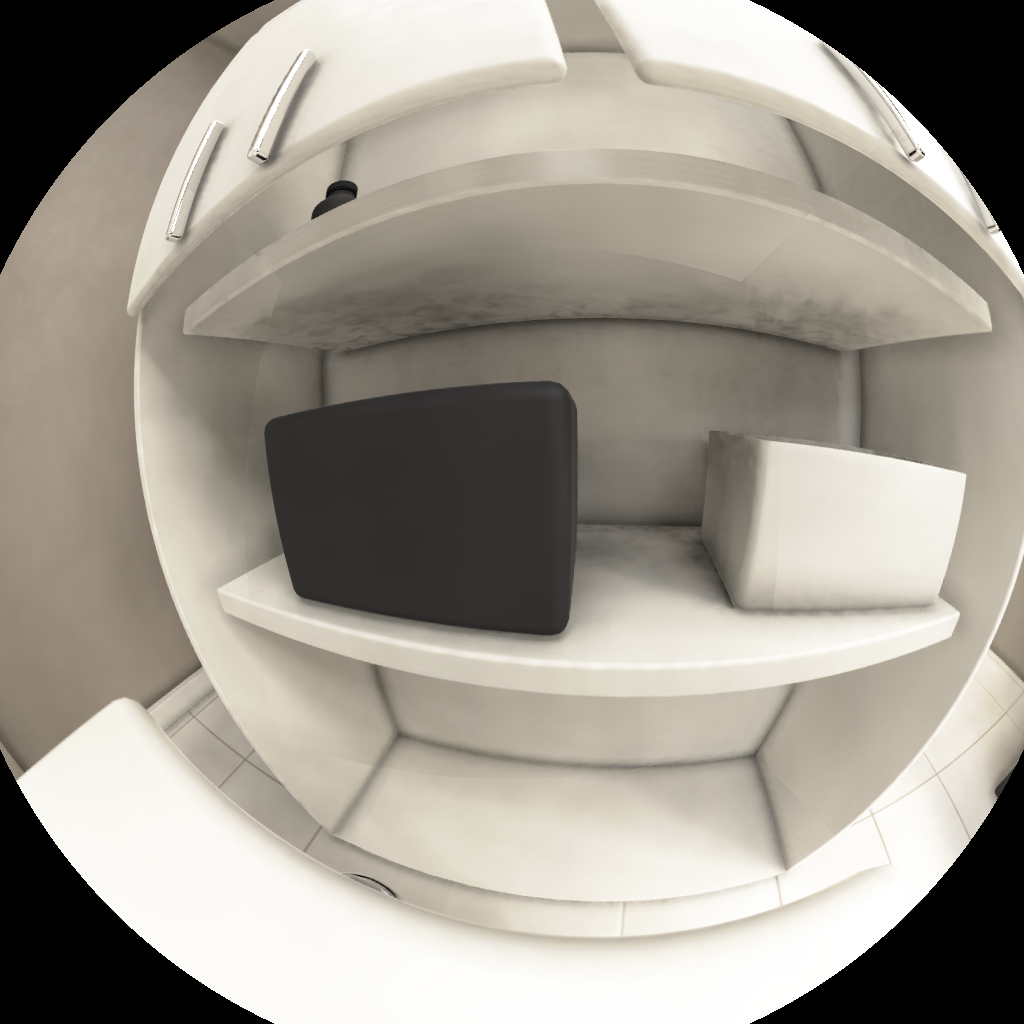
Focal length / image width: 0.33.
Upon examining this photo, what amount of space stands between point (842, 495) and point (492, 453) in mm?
252

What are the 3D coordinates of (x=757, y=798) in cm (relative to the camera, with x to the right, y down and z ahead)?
(51.3, 59.9, 39.3)

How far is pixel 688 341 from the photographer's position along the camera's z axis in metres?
0.357

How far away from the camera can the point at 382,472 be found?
200 millimetres

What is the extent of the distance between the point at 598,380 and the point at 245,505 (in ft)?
1.581

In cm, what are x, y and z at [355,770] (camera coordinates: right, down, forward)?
(-32.1, 53.0, 50.4)

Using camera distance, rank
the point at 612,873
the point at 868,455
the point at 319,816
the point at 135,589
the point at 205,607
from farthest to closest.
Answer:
1. the point at 135,589
2. the point at 319,816
3. the point at 612,873
4. the point at 205,607
5. the point at 868,455

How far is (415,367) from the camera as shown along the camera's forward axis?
44.0 centimetres

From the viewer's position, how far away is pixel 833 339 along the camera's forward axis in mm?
258

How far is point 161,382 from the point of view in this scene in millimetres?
203

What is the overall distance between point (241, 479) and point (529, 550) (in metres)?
0.388

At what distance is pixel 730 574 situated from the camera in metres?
0.238

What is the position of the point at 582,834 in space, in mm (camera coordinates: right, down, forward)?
(132, 605, 424)

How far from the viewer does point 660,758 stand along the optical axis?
549 mm

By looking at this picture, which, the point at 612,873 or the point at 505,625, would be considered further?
the point at 612,873

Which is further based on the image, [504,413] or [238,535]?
[238,535]

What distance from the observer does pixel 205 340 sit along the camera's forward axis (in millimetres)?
247

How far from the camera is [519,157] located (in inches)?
4.43

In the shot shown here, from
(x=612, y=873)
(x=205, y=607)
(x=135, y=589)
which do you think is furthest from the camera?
(x=135, y=589)

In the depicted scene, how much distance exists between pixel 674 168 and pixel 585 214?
0.209ft

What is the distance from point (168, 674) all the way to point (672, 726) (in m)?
1.386

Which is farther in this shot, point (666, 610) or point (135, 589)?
point (135, 589)

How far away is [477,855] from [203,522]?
68.6 cm
